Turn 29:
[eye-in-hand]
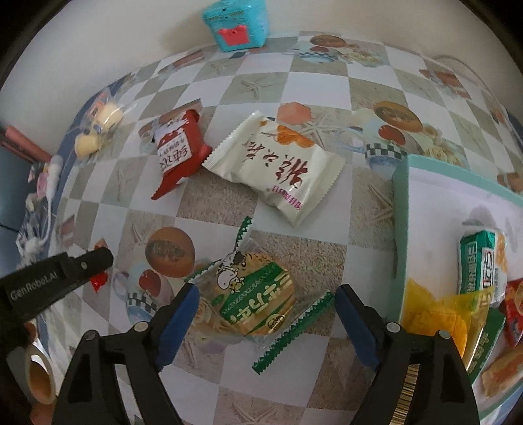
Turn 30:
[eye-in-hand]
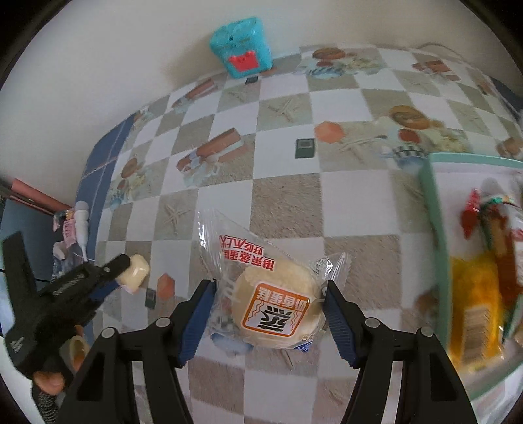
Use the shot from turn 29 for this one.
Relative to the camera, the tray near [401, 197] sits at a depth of 10.6 centimetres.
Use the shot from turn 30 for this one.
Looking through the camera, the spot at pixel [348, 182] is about 16.5 centimetres away.
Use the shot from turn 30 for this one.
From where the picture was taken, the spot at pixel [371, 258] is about 14.5 centimetres away.
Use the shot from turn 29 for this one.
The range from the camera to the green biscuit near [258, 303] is 10.6 centimetres.
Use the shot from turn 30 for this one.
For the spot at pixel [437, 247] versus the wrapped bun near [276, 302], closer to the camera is the wrapped bun near [276, 302].
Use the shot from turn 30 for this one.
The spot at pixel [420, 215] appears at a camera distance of 13.7 centimetres.
